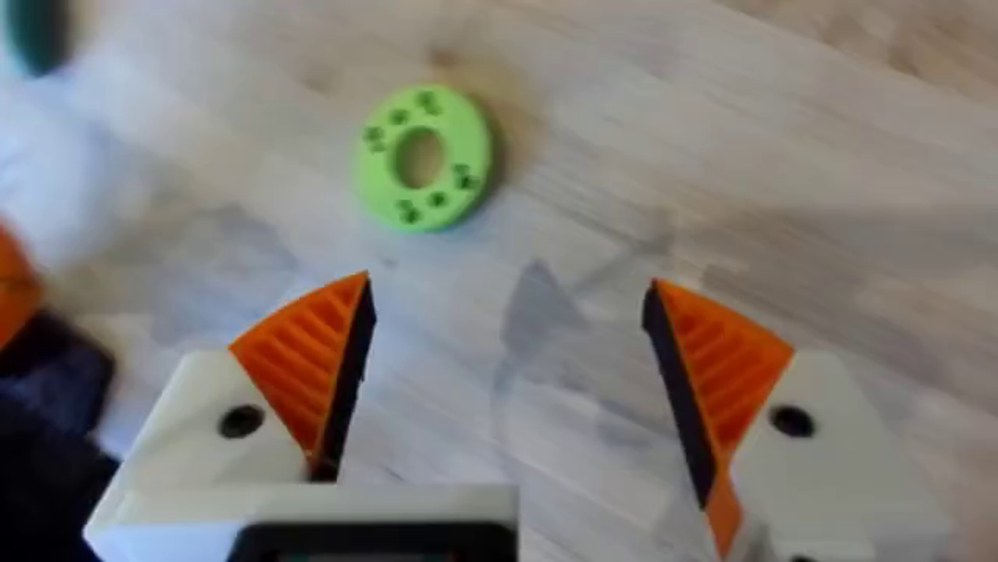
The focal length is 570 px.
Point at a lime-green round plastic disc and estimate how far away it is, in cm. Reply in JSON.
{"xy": [428, 108], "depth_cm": 34.0}
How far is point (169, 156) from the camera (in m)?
0.419
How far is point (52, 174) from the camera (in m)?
0.453
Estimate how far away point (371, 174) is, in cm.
35.0
